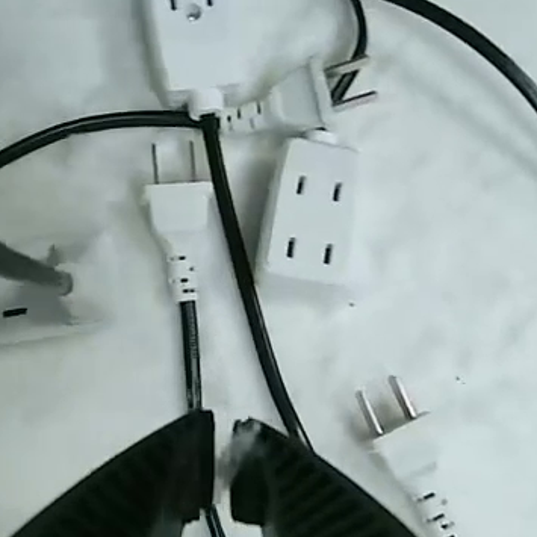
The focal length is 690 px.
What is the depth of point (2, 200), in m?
0.226
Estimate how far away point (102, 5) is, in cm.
24.4
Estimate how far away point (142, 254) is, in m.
0.227
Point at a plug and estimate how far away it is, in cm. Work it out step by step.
Position in the image: (297, 106)
Edges: (285, 77), (315, 128)
Size in the image = √((315 − 285)² + (128 − 77)²) = 59 px
Real size ≈ 1.9 cm
Depth = focal length × real size ÷ size in the image = 690 × 1.9 ÷ 59 = 22.2 cm
